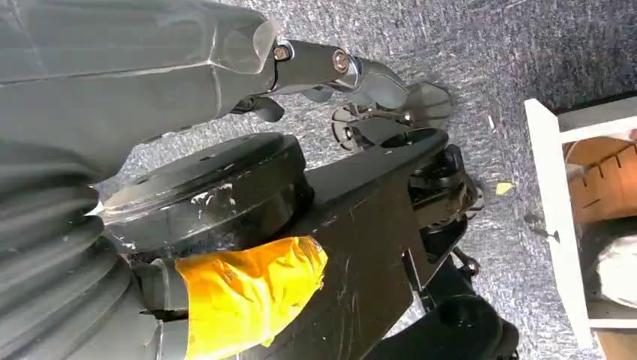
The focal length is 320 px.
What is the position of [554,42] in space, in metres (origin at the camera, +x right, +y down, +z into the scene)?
(0.382, -0.230, 0.525)

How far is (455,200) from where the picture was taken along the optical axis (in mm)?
240

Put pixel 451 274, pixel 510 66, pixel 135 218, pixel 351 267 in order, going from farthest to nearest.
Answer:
pixel 510 66, pixel 451 274, pixel 351 267, pixel 135 218

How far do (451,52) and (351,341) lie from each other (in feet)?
1.851

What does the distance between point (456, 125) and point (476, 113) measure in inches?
1.66

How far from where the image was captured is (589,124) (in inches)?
17.73

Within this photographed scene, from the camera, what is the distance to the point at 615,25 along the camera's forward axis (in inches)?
19.26

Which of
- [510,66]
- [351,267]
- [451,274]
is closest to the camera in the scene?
[351,267]

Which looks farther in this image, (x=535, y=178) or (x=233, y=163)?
(x=535, y=178)

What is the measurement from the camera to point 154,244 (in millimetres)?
146

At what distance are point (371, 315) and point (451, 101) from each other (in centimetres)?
53.0

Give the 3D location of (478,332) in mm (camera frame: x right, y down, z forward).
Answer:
(149, 146, 307)

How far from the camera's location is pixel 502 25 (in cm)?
54.2

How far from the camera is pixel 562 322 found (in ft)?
2.399

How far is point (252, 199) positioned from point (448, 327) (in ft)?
0.888

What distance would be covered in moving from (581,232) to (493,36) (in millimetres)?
386

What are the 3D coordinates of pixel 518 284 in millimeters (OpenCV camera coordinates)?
(448, 237, 730)

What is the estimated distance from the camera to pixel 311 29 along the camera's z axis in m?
0.675

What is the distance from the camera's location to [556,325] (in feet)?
2.429

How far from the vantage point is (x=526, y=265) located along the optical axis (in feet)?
2.312

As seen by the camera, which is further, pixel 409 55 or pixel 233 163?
pixel 409 55

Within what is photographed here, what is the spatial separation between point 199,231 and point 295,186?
5.6 centimetres

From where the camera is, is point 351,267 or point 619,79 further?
point 619,79
